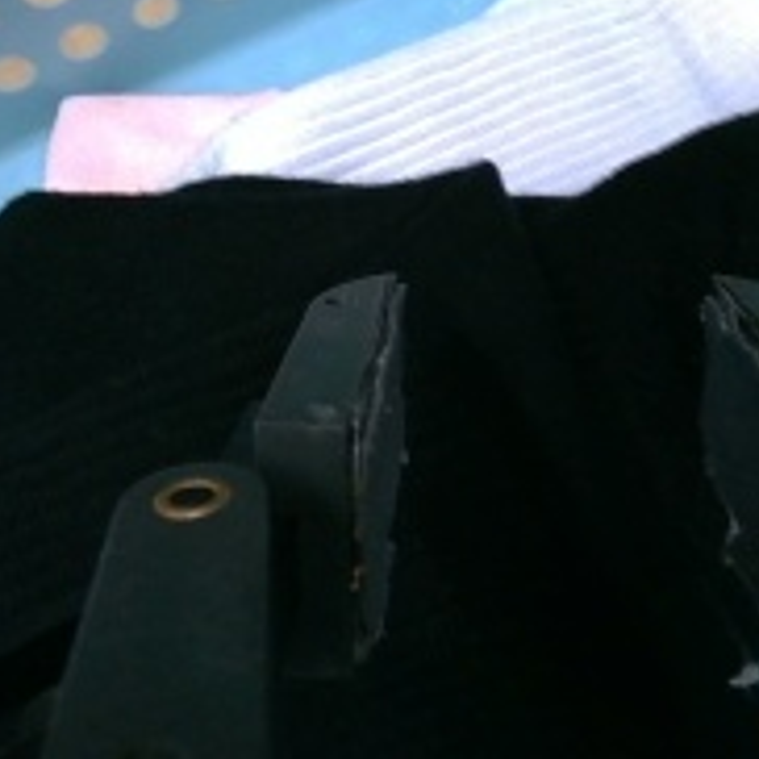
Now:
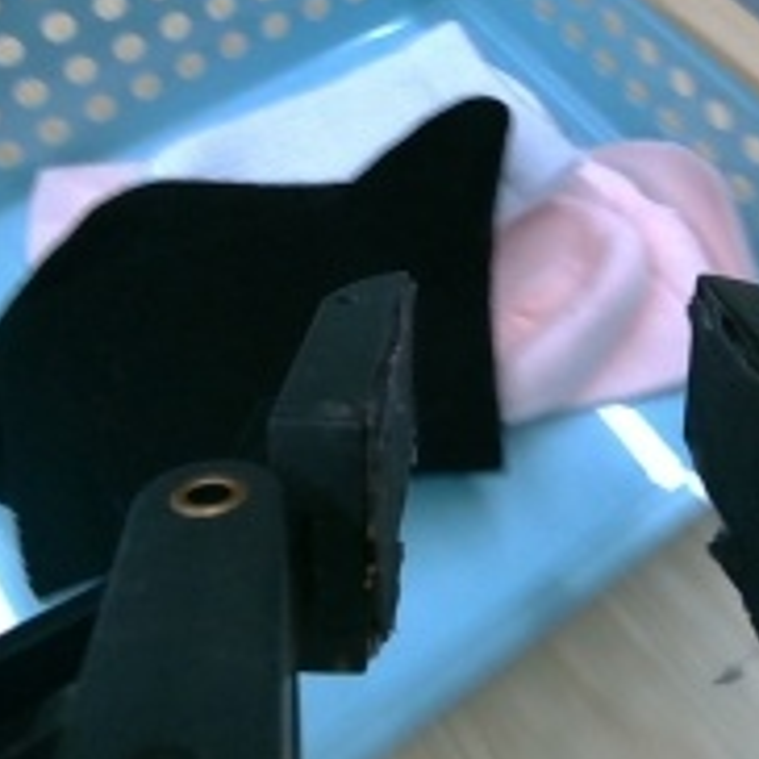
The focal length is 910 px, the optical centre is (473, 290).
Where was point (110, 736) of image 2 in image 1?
on the gripper
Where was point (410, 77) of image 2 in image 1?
[645, 7]
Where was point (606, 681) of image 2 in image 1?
out of view
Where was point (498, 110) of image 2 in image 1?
out of view
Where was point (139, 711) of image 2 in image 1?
on the gripper
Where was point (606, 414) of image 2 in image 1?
out of view
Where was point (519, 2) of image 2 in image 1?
out of view
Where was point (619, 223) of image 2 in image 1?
out of view
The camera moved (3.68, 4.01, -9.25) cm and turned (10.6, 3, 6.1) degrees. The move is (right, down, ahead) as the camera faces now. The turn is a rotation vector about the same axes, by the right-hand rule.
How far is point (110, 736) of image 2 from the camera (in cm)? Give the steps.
Match in image 1: it moves with the camera, so can't triangulate
Estimated depth ≈ 4.9 cm
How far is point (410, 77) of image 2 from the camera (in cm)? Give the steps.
Match in image 1: (645, 7)
Lens distortion: small
Without the rotation = (645, 7) rotated by (-10.6, -3, -6.1) degrees = (569, 171)
Parallax in x = 569 − 410 = 159 px
Pixels from centre = 569 − 473 = 96 px
Depth = (focal length × move right − pixels from centre × move ahead) / parallax = (910 × 3.68 − 96 × (-9.25)) / 159 = (3348.8 − (-888)) / 159 = 4236.8 / 159 = 26.6 cm
